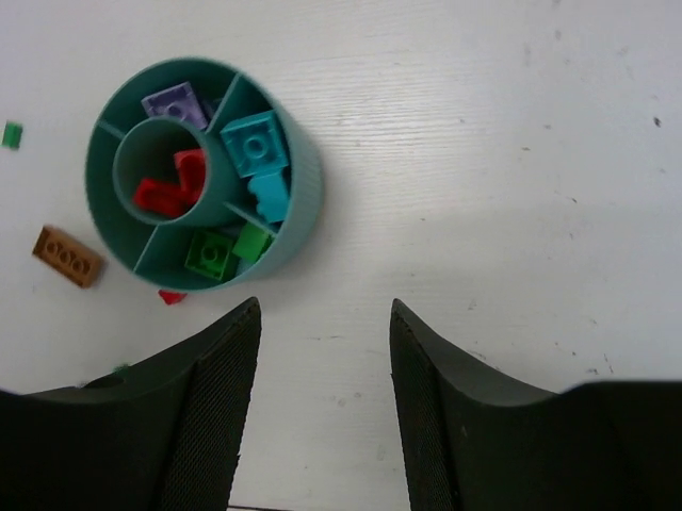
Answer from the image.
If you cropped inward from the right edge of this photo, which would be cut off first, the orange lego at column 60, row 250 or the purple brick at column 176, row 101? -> the purple brick
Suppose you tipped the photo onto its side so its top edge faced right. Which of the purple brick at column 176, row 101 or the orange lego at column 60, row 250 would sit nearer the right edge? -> the purple brick
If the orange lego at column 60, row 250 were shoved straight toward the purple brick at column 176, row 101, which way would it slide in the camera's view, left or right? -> right
